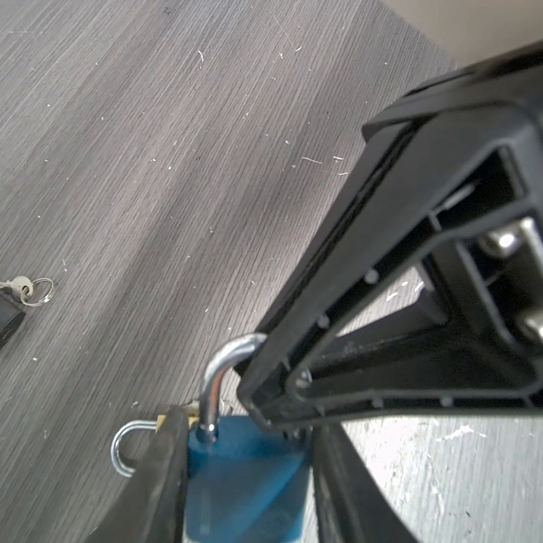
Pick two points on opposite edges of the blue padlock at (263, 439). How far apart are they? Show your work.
Actual size ≈ 3.2 cm
Edges: (189, 436), (309, 442)
Size in pixels = sqrt((309 - 189)^2 + (442 - 436)^2) = 120 px
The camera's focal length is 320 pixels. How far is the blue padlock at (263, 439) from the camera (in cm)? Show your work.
Depth = focal length * actual size / size in pixels = 320 * 3.2 / 120 = 8.5 cm
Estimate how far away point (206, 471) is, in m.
0.083
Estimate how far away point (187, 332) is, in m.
0.212
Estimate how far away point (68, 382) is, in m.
0.201
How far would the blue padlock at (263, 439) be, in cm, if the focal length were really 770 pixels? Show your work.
Depth = focal length * actual size / size in pixels = 770 * 3.2 / 120 = 20.5 cm
